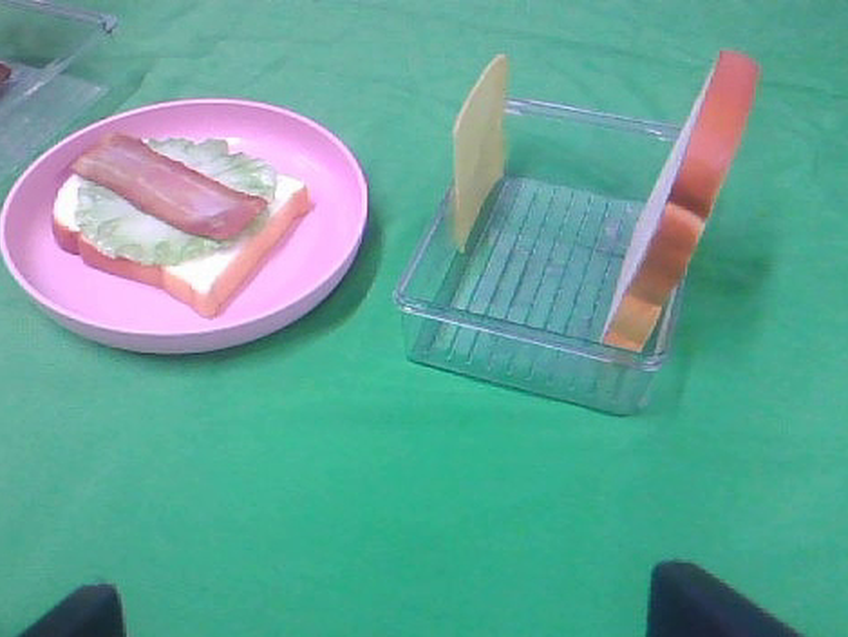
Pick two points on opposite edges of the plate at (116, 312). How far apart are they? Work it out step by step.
Physical size ≈ 20.4 cm
Edge pixels: (0, 226), (364, 226)
Size in pixels = 364 - 0 = 364 px
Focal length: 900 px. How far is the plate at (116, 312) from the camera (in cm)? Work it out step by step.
Distance = focal length * physical size / size in pixels = 900 * 20.4 / 364 = 50.4 cm
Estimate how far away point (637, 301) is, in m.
0.441
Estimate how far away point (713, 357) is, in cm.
47.9
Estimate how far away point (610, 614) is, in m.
0.383
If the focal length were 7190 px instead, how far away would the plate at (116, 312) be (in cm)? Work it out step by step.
Distance = focal length * physical size / size in pixels = 7190 * 20.4 / 364 = 403.0 cm
